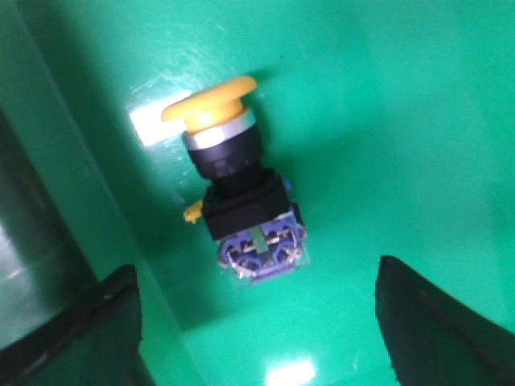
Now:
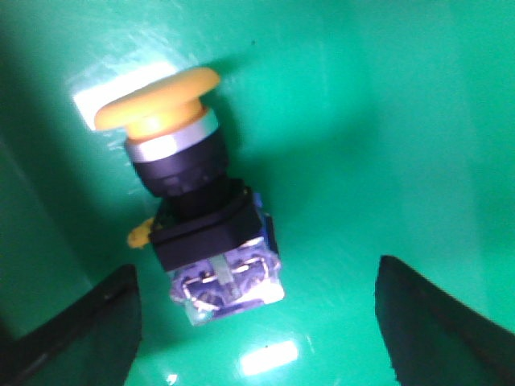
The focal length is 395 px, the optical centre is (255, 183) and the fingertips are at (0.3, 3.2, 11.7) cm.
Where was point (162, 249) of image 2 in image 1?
[212, 221]
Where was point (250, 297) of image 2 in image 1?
[282, 265]
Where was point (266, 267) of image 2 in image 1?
[294, 238]
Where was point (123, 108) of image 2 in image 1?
[184, 104]
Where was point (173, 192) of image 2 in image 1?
[221, 173]
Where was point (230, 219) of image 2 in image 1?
[265, 196]
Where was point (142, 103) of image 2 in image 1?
[198, 100]
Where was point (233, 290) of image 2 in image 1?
[268, 258]
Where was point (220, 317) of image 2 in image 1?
[256, 282]
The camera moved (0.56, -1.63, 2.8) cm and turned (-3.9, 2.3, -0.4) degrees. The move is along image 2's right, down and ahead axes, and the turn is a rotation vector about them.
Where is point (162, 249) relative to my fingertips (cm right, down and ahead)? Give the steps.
Match in image 1: (212, 221)
Lens distortion: small
Without the rotation = (212, 221) rotated by (3.9, -2.3, 0.4) degrees = (196, 194)
Shift in y = 194 − 249 = -55 px
Pixels from centre = 194 − 183 = 11 px
Depth = (focal length × move down − pixels from centre × move ahead) ÷ shift = (395 × (-1.63) − 11 × 2.8) ÷ (-55) = (-643.85 − 30.8) ÷ (-55) = -674.65 ÷ (-55) = 12.3 cm
Right of the camera = (x − centre x) × depth ÷ focal length = (162 − 255) × 12.3 ÷ 395 = -2.9 cm
Down from the camera = (y − centre y) × depth ÷ focal length = (249 − 183) × 12.3 ÷ 395 = 2.1 cm
Offset = (right, down, depth) − fingertips = (-2.9, 2.1, 12.3) − (0.3, 3.2, 11.7) = (-3.2, -1.1, 0.6) cm
Between the fingers? maybe
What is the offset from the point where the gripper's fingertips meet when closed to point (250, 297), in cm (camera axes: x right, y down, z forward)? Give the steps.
Match in image 1: (282, 265)
Lens distortion: small
Without the rotation = (282, 265) rotated by (3.9, -2.3, 0.4) degrees = (265, 237)
Shift in y = 237 − 297 = -60 px
Pixels from centre = 237 − 183 = 54 px
Depth = (focal length × move down − pixels from centre × move ahead) ÷ shift = (395 × (-1.63) − 54 × 2.8) ÷ (-60) = (-643.85 − 151.2) ÷ (-60) = -795.05 ÷ (-60) = 13.3 cm
Right of the camera = (x − centre x) × depth ÷ focal length = (250 − 255) × 13.3 ÷ 395 = -0.2 cm
Down from the camera = (y − centre y) × depth ÷ focal length = (297 − 183) × 13.3 ÷ 395 = 3.8 cm
Offset = (right, down, depth) − fingertips = (-0.2, 3.8, 13.3) − (0.3, 3.2, 11.7) = (-0.5, 0.6, 1.6) cm
Between the fingers? maybe
